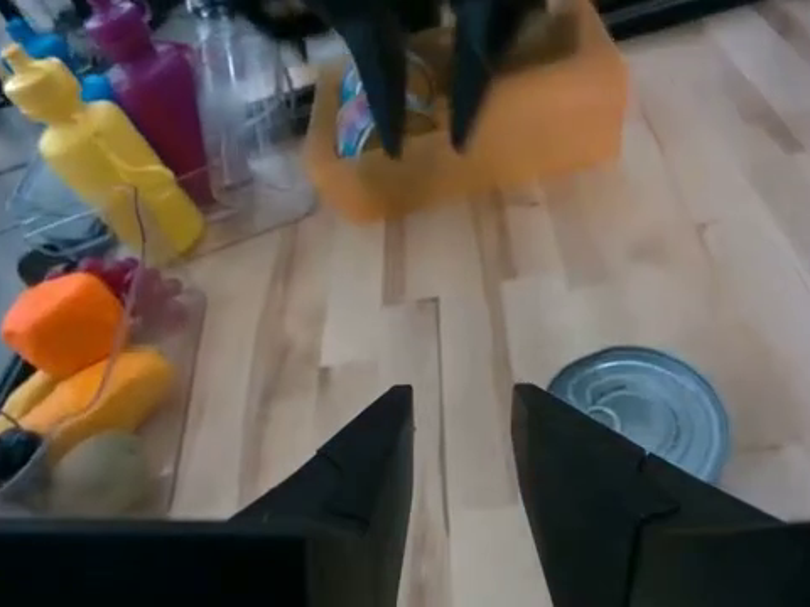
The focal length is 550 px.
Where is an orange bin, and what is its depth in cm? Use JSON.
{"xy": [550, 118], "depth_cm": 39.7}
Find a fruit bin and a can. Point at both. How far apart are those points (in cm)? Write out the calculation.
Fruit bin: pixel (164, 304), depth ≈ 42.7 cm
Can: pixel (630, 385), depth ≈ 26.9 cm
Gap across the image ≈ 30.5 cm
Depth gap = 42.7 - 26.9 = 15.8 cm
Straight-line distance = sqrt(gap across the image^2 + depth gap^2) = sqrt(30.5^2 + 15.8^2) = 34.3 cm
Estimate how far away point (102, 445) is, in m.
0.320
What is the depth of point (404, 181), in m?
0.430
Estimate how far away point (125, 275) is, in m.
0.430
